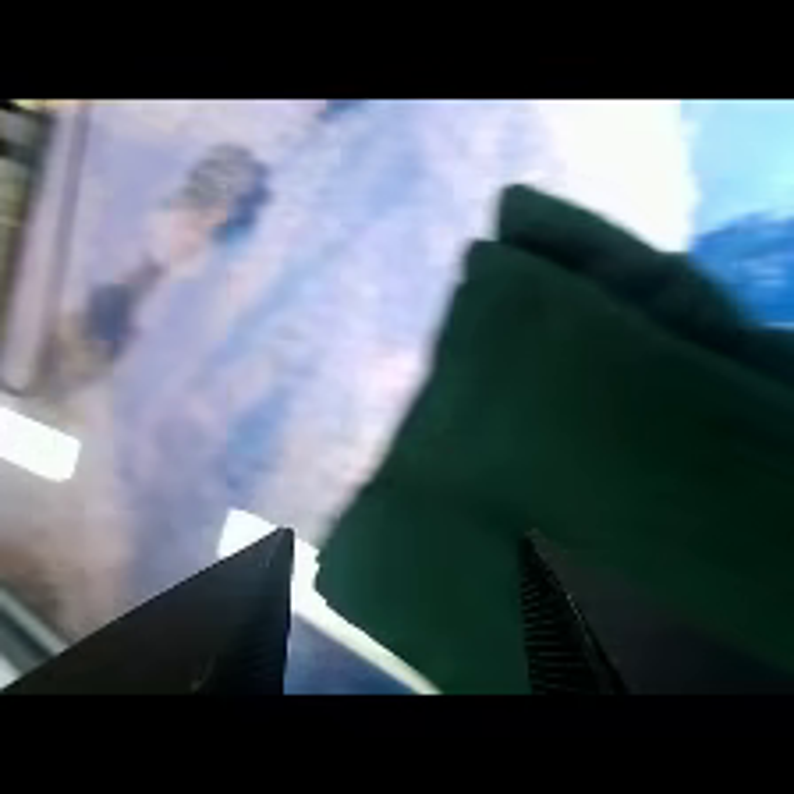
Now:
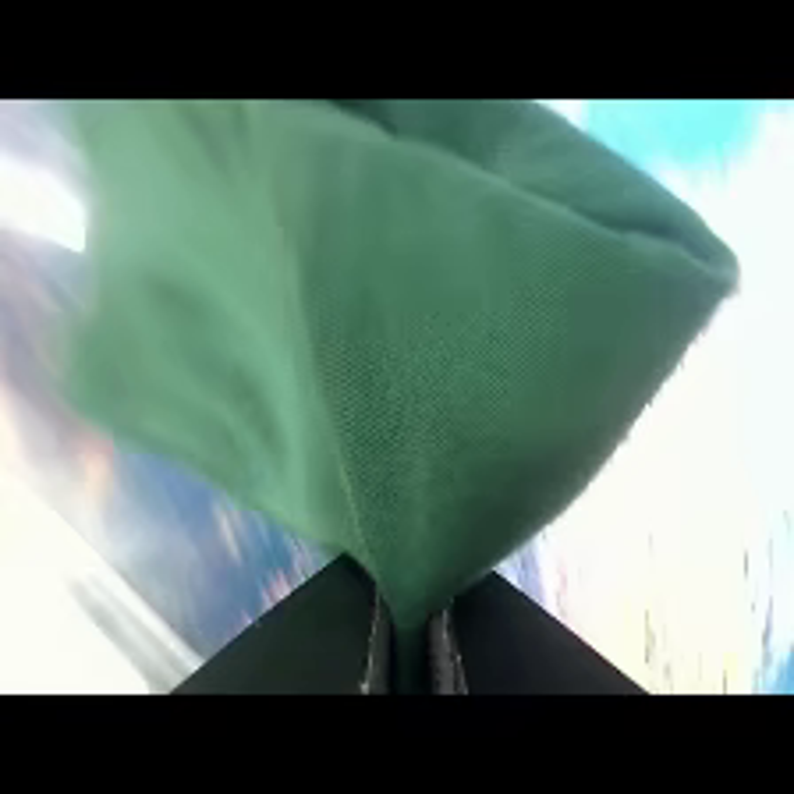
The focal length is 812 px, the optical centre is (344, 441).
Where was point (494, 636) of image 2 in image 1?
on the gripper
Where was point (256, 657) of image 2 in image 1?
on the gripper
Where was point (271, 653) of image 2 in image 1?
on the gripper
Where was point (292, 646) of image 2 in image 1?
on the gripper
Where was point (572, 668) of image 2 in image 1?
on the gripper
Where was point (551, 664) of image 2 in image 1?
on the gripper
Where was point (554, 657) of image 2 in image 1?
on the gripper
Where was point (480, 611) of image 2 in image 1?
on the gripper
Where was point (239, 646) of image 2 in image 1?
on the gripper
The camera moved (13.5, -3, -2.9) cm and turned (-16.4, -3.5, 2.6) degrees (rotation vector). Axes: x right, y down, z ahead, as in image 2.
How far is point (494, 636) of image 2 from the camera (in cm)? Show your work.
Same point in image 1: it moves with the camera, so can't triangulate
Estimated depth ≈ 12.3 cm
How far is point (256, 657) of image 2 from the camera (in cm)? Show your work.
Same point in image 1: it moves with the camera, so can't triangulate
Estimated depth ≈ 11.2 cm
